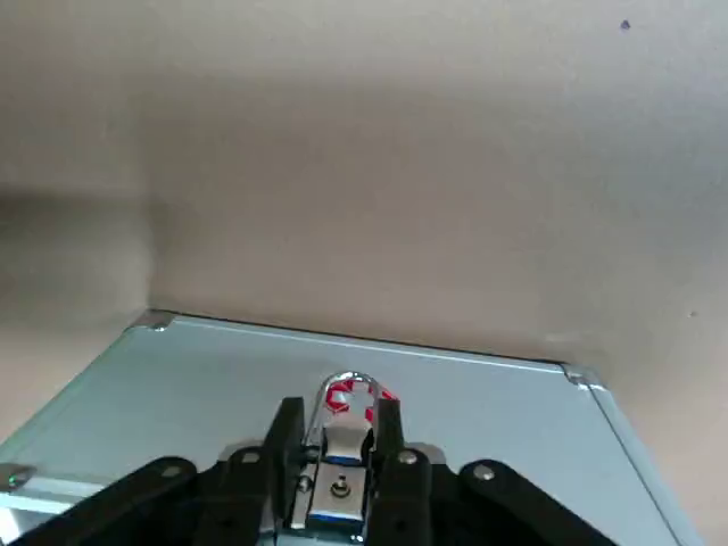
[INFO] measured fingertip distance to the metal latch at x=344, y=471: 19 millimetres
